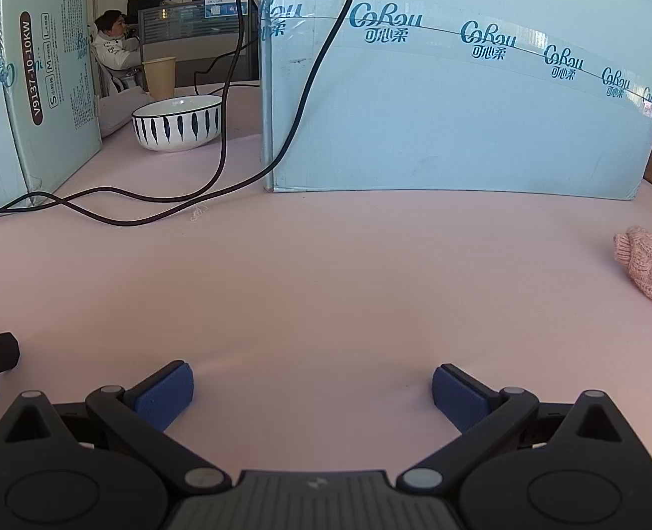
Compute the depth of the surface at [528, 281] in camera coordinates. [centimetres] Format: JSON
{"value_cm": 21}
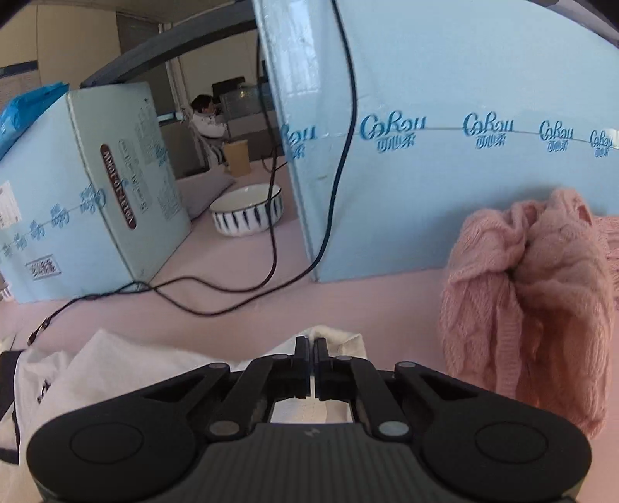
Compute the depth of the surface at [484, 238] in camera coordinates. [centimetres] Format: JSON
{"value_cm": 16}
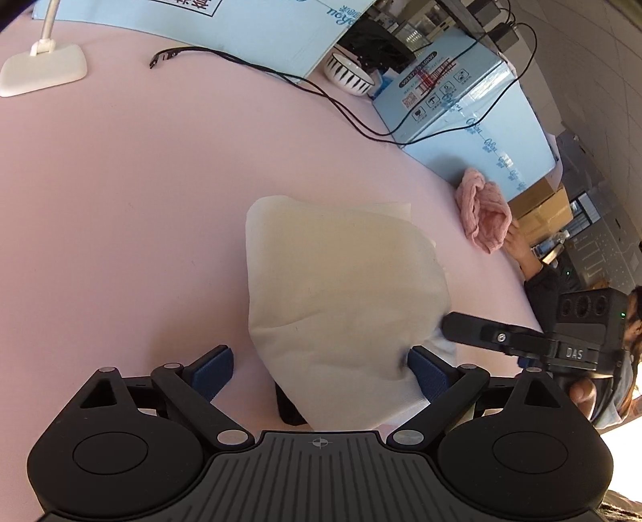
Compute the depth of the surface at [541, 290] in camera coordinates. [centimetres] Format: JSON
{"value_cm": 64}
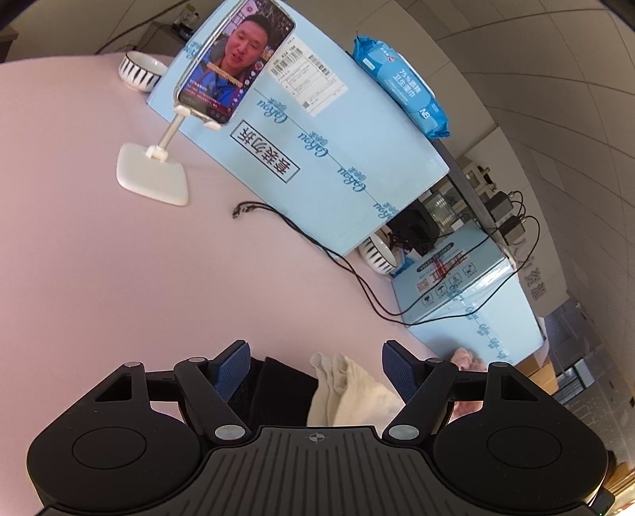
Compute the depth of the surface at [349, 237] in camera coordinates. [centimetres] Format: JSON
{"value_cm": 53}
